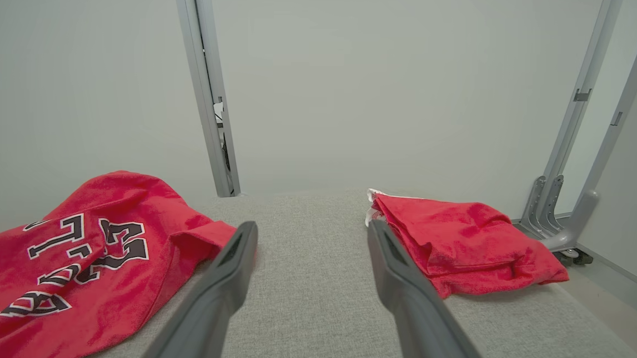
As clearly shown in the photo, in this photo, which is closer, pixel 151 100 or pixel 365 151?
pixel 151 100

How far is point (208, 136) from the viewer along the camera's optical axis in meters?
0.614

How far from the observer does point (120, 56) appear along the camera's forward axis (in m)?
0.511

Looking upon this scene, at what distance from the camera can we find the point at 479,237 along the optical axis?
0.966 feet

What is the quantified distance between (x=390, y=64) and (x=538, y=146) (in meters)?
0.584

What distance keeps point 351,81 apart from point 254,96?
22.2cm

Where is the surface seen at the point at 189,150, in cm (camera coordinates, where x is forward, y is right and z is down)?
(62.3, -30.0, -6.5)

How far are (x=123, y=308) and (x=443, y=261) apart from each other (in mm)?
301

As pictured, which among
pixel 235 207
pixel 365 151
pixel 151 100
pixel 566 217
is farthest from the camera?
pixel 566 217

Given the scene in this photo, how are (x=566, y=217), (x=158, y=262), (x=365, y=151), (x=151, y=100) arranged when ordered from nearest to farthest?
(x=158, y=262)
(x=151, y=100)
(x=365, y=151)
(x=566, y=217)

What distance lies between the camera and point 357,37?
1.940 ft

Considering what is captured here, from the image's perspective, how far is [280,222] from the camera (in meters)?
0.390

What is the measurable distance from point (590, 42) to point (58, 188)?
1422 mm

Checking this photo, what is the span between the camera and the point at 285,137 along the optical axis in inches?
25.83

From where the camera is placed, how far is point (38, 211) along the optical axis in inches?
24.62

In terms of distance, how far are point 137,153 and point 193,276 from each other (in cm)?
46.2

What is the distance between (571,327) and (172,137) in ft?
2.317

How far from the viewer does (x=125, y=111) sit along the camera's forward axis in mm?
558

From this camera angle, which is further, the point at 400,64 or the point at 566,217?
the point at 566,217

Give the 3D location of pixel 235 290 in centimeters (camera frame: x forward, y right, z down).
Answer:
(8.3, -2.6, 3.5)

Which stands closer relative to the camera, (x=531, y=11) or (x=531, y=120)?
(x=531, y=11)

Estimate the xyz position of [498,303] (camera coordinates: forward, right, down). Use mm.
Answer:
(266, 177, 122)

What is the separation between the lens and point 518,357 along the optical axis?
21.5cm
